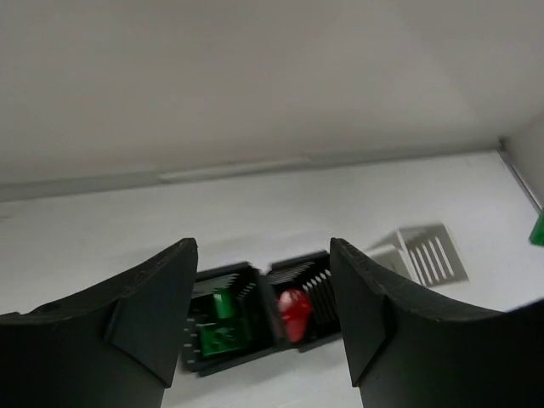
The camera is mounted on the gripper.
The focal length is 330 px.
**Question:** How far away does the surface at (245, 369) sit from the point where this was shot (cm)?
**Answer:** 37.6 centimetres

**Question:** how far away is the surface at (94, 379) from the surface at (143, 91)
[cm]
**Answer:** 32.6 centimetres

**Question:** How far from the surface at (282, 201) is the surface at (433, 48) (cm)?
**Answer:** 27.6 centimetres

**Question:** Please determine how far apart the surface at (88, 195) and the surface at (303, 83) are. [cm]
**Answer:** 29.7 centimetres

